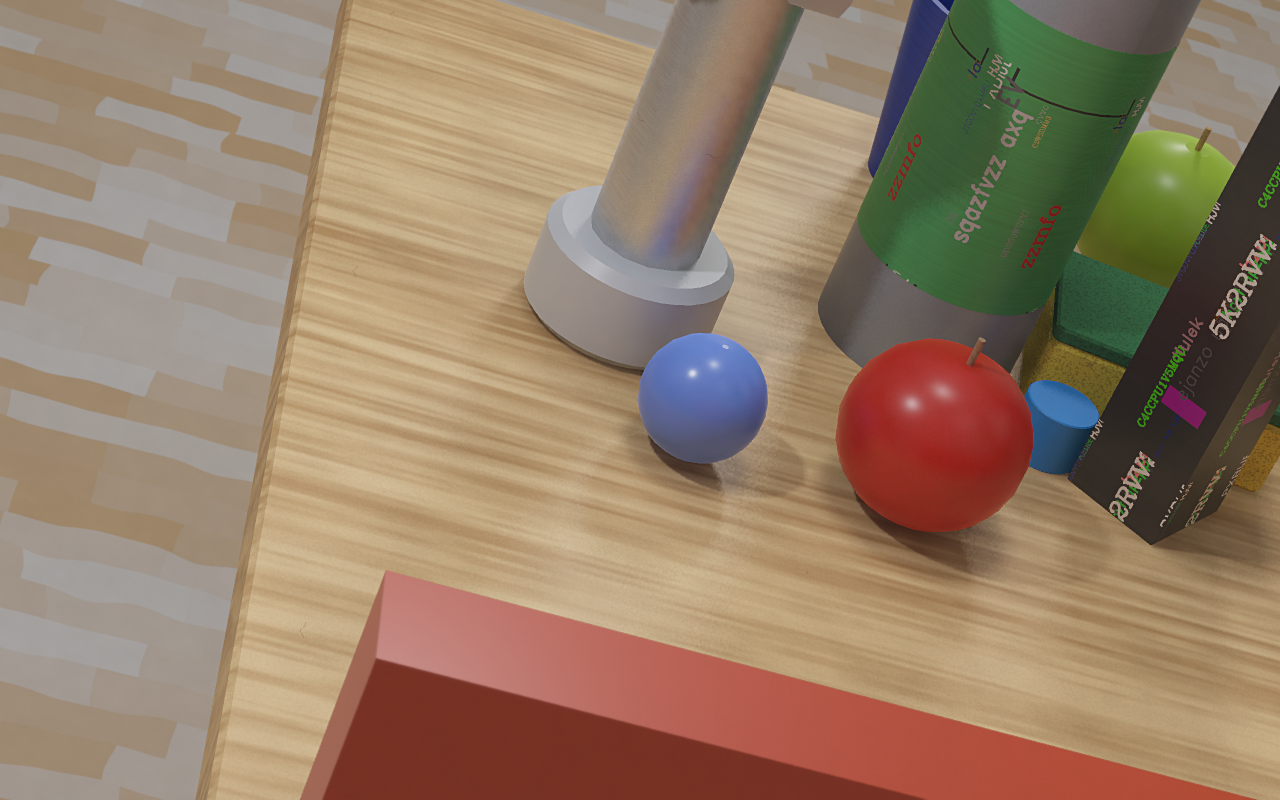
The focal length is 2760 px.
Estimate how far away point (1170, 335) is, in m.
0.94
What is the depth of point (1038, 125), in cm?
93.4
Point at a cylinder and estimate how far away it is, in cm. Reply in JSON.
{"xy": [1058, 425], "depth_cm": 97.2}
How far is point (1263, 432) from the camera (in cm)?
100.5
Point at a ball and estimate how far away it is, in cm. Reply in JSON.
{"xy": [702, 398], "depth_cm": 88.5}
